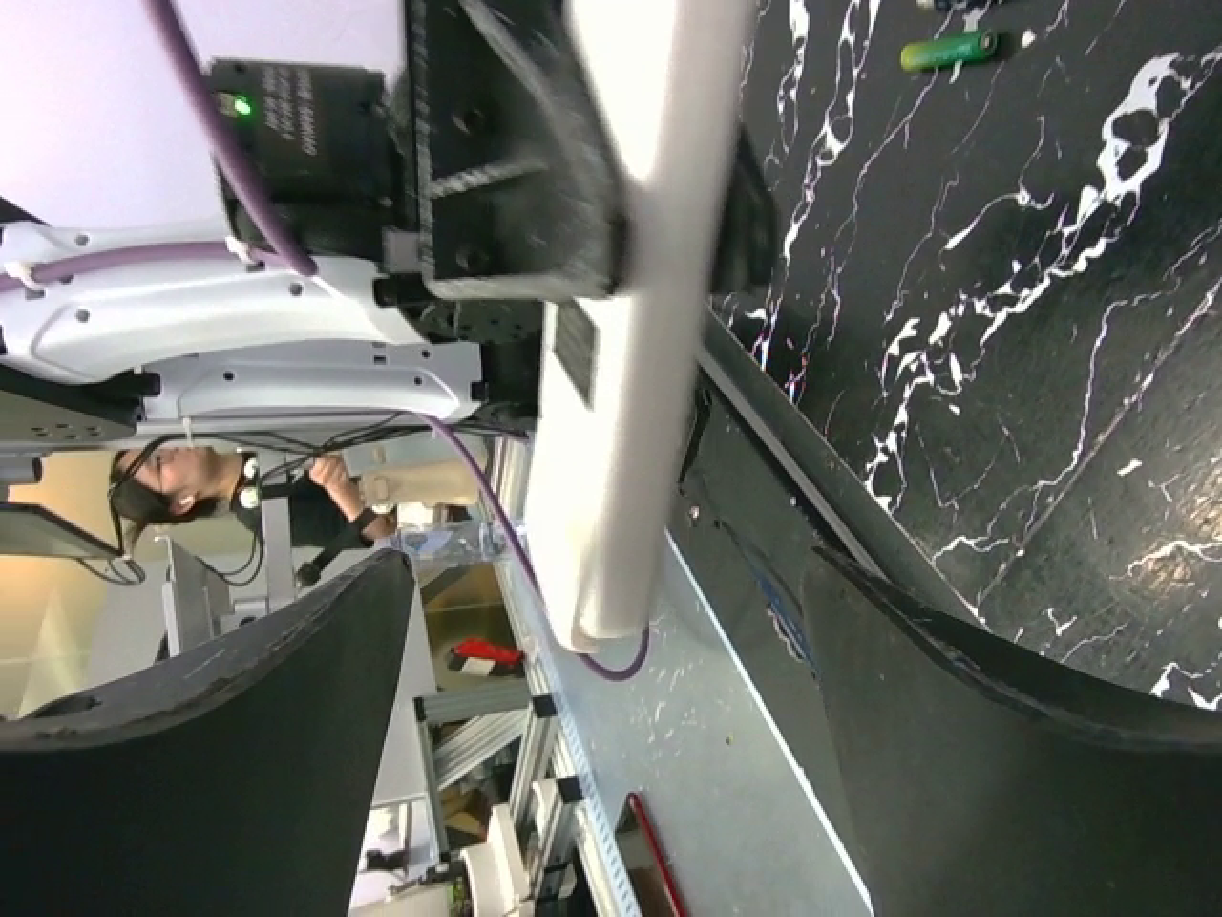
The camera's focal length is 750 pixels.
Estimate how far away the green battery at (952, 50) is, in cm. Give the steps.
True size ≈ 4.0 cm
Edge pixels: (902, 59), (997, 43)
Size in pixels = √((997 − 902)² + (59 − 43)²) = 96 px
Depth = focal length × true size / size in pixels = 750 × 4.0 / 96 = 31.2 cm
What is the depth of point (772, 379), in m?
0.441
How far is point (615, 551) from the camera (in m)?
0.140
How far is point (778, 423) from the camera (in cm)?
44.3
